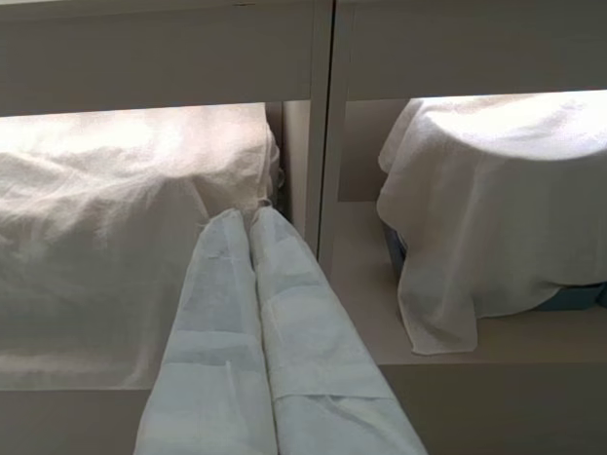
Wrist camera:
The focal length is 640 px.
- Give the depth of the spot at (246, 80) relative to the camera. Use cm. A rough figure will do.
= 57
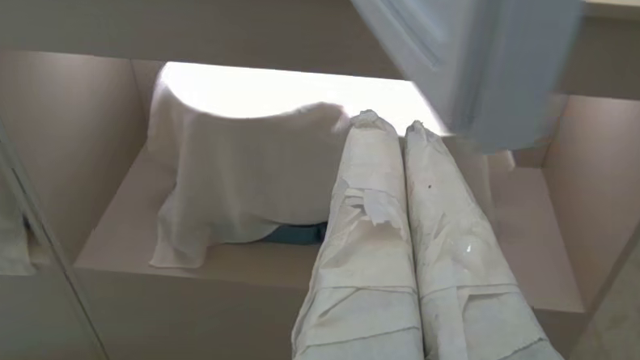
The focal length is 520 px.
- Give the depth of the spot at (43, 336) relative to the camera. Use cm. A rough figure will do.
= 103
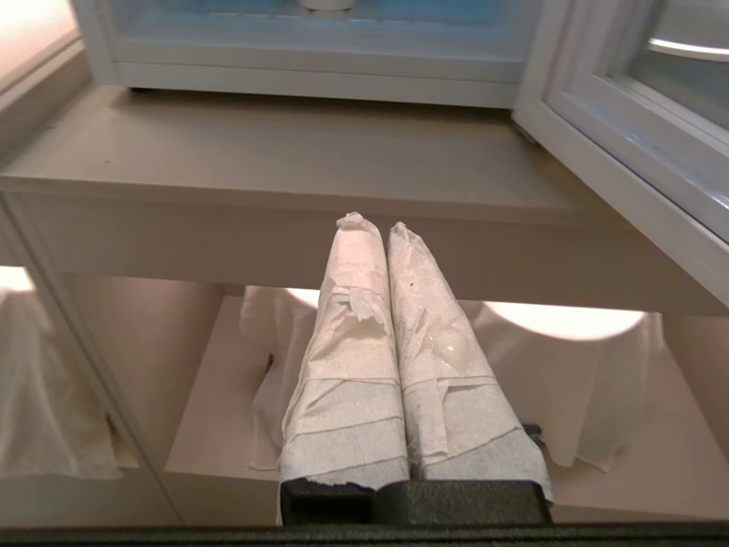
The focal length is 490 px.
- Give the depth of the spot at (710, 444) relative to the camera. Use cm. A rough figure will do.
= 77
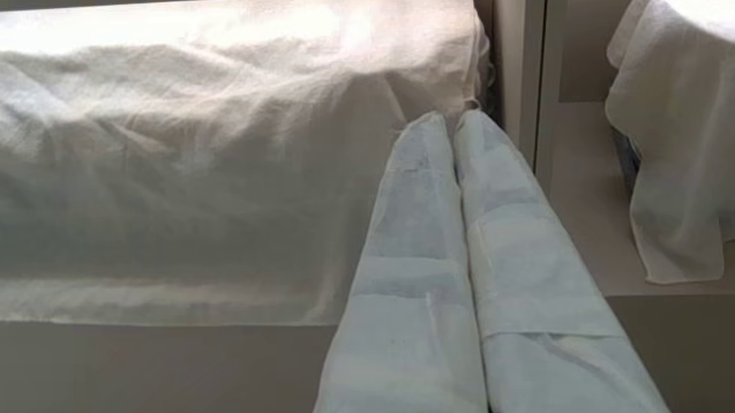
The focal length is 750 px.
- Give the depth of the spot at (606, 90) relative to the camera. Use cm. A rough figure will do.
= 101
